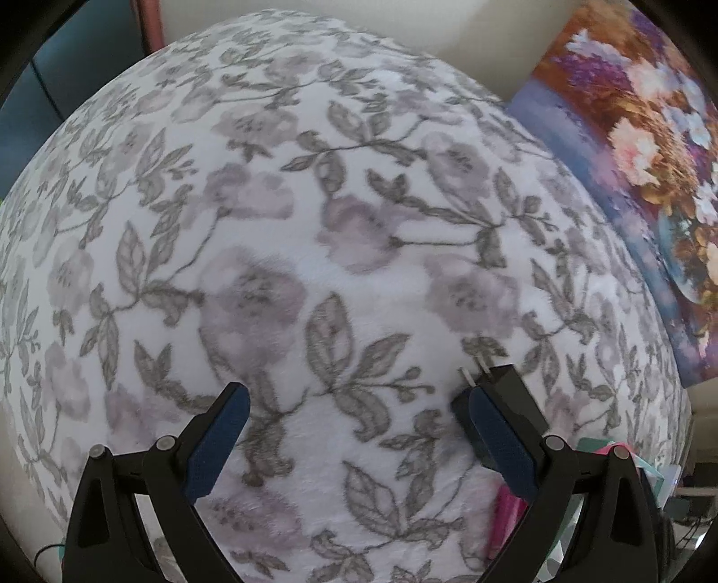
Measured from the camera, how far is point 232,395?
0.095 metres

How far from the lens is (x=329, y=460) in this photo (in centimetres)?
13.2

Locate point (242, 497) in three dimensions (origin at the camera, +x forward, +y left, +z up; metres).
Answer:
(0.118, 0.065, -0.106)

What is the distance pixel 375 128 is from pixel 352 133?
0.022 meters

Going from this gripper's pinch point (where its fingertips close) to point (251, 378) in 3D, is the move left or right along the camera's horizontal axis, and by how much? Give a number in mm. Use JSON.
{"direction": "left", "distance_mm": 57}

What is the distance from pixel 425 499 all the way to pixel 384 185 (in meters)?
0.207

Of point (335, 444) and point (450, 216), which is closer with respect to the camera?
point (335, 444)

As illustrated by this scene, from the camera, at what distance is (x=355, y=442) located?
13.7 centimetres

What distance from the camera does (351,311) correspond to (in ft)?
0.501

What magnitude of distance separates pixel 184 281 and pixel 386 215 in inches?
5.26

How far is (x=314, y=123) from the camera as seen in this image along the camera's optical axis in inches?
7.24

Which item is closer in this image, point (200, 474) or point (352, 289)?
point (200, 474)

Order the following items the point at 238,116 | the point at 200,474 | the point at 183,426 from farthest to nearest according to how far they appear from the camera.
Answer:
the point at 238,116 > the point at 183,426 > the point at 200,474

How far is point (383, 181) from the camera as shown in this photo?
0.584ft

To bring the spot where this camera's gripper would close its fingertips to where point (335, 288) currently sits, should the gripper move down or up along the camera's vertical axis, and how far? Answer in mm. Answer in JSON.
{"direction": "up", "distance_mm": 46}

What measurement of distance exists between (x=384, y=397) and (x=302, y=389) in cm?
4.5

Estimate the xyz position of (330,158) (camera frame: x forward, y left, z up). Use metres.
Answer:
(0.176, 0.020, 0.107)

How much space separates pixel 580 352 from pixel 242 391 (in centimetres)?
24.5

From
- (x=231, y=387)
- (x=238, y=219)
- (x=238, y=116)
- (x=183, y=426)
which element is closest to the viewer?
(x=231, y=387)

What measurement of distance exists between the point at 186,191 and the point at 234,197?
0.133ft

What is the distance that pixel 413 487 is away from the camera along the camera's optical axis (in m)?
0.134

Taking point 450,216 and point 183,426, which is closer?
point 183,426

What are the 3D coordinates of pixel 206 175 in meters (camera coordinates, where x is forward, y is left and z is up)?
(0.159, 0.108, 0.095)

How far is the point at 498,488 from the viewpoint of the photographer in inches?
5.51

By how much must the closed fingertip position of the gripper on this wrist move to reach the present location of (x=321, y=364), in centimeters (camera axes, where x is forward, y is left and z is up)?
(1.3, 1.9, 0.5)

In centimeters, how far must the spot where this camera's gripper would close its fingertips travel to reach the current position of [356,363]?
1.7

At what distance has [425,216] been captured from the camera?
0.176m
